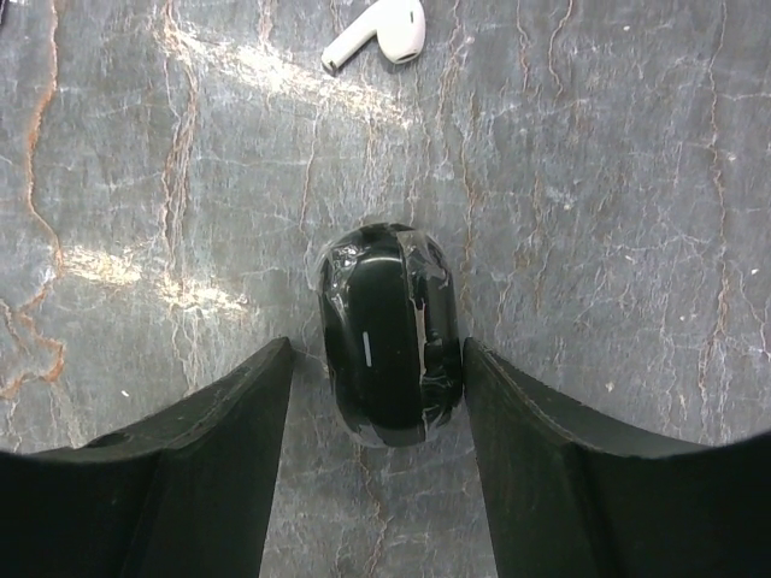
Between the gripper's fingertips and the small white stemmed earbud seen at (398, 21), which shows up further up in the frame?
In the frame, the small white stemmed earbud seen at (398, 21) appears further up.
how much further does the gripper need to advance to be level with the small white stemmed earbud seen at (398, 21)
6.3 cm in the pointing direction.
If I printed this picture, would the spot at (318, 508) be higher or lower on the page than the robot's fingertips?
In the picture, the spot at (318, 508) appears lower than the robot's fingertips.
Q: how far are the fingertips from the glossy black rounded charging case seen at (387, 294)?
Around 3.0 cm, I'd say.
